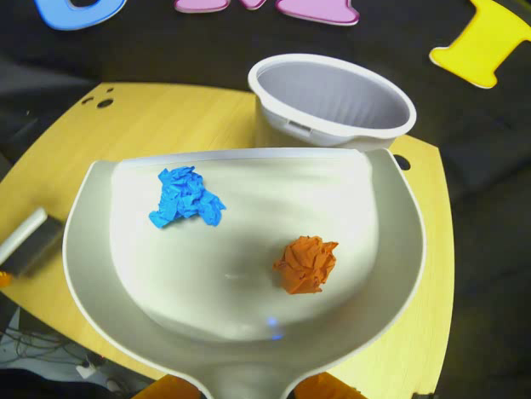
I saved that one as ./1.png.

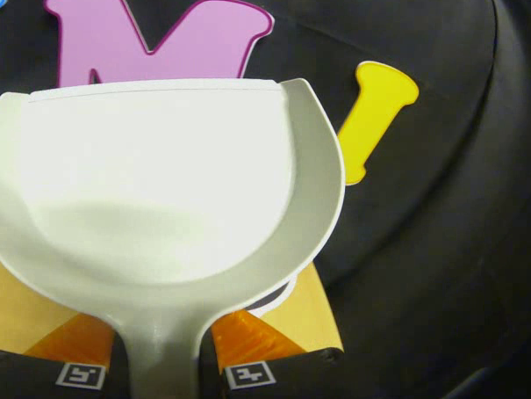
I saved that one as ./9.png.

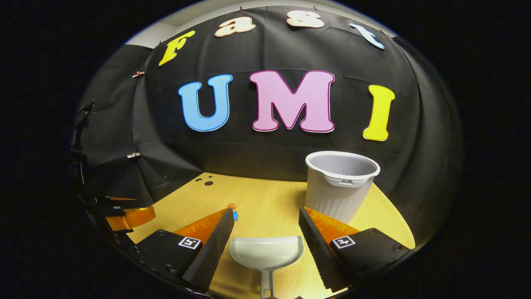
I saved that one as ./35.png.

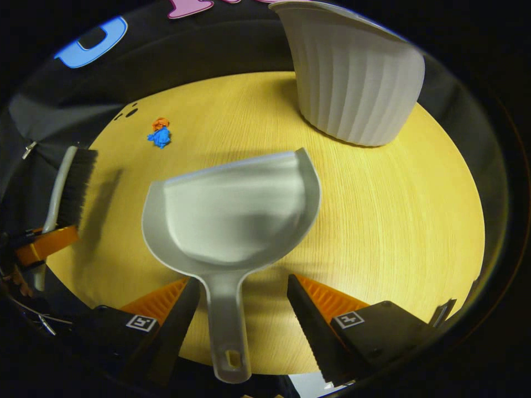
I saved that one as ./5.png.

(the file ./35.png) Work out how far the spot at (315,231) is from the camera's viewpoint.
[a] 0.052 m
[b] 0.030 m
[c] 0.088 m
c
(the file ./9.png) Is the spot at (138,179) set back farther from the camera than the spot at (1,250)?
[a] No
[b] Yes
b
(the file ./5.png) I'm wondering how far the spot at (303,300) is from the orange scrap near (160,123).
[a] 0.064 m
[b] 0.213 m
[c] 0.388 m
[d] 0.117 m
c
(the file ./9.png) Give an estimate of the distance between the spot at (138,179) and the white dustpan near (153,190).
0.011 m
